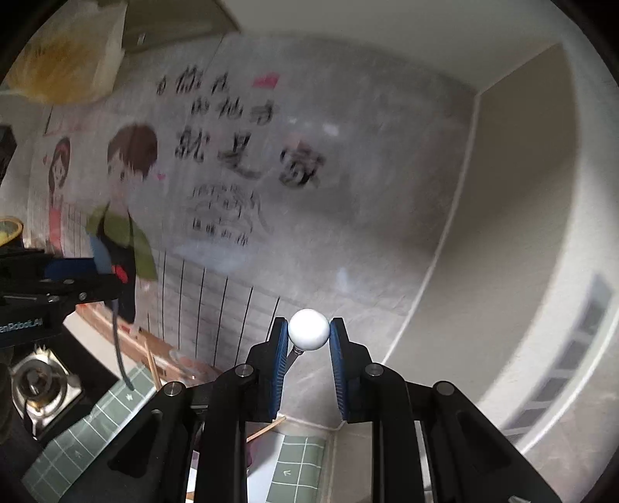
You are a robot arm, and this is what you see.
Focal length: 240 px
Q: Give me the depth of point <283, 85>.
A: 25.1 centimeters
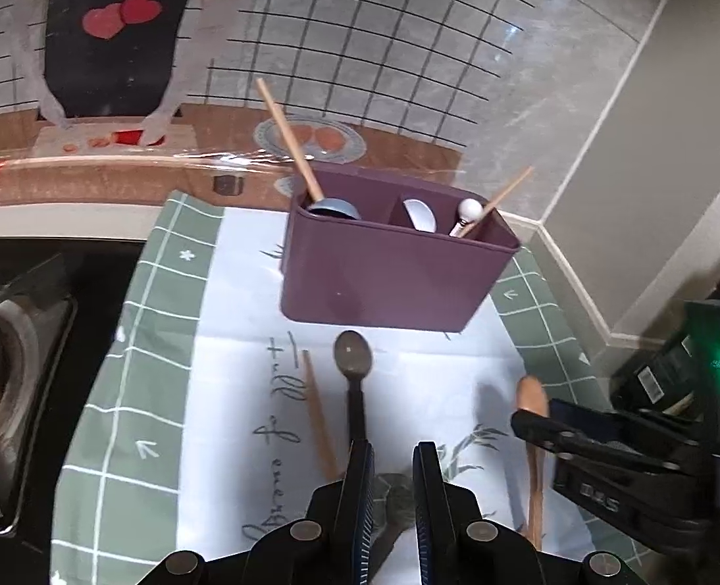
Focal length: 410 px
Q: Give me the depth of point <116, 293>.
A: 30.2 centimeters
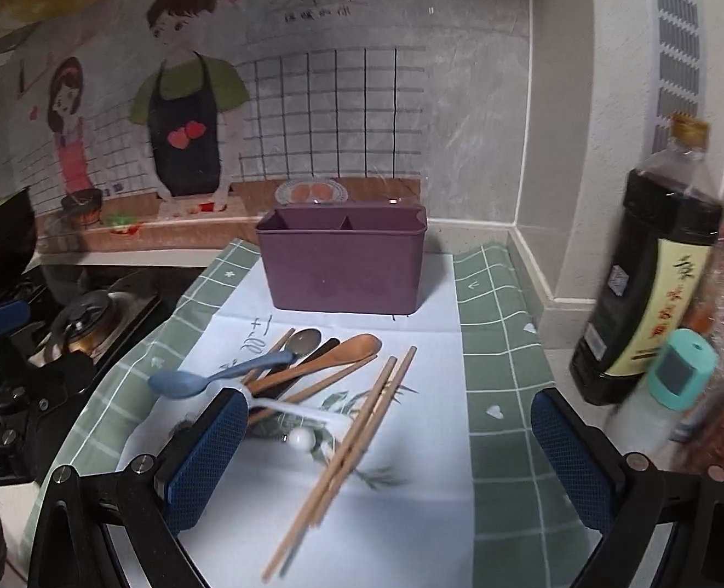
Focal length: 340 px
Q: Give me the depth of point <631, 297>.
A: 19.6 centimeters
